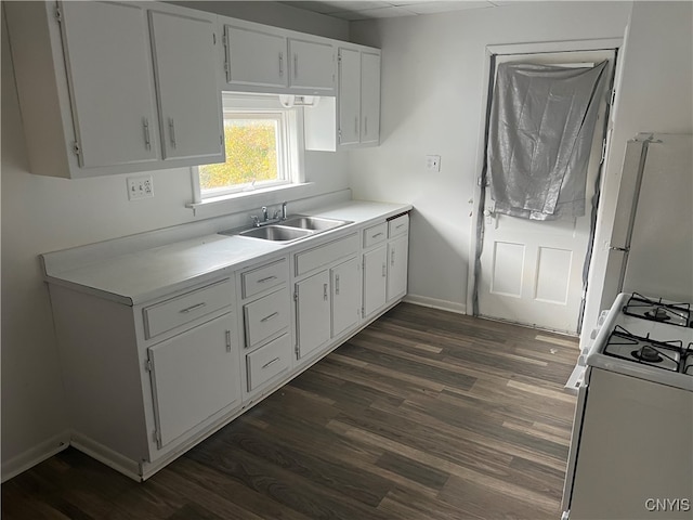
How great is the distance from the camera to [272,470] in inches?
95.5

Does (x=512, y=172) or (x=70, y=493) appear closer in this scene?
(x=70, y=493)

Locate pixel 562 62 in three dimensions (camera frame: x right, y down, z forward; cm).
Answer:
(150, -137, 355)

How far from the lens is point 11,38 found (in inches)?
83.2

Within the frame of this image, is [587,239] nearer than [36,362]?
No

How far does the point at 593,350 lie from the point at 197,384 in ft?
5.79

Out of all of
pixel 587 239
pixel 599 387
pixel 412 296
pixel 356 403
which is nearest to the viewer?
pixel 599 387

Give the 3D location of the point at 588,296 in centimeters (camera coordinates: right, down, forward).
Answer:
(151, 23, 319)

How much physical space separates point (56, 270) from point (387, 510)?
186 centimetres

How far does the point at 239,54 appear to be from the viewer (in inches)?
110

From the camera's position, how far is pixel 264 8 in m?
3.34

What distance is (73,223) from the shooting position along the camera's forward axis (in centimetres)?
246

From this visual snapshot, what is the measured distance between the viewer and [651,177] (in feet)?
7.45

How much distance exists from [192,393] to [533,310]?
2.72m

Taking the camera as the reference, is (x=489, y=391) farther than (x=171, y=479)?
Yes

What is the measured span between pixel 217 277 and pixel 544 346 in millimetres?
2468

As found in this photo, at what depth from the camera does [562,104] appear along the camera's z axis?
11.5 ft

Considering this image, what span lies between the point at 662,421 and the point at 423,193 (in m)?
2.90

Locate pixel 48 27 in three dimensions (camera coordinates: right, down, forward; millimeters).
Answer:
(-1141, -889, 1954)

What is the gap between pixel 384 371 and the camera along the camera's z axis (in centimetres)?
336

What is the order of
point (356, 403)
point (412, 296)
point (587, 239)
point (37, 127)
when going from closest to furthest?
point (37, 127)
point (356, 403)
point (587, 239)
point (412, 296)

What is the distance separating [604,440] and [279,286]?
1.81 meters

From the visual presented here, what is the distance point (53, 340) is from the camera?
248 cm
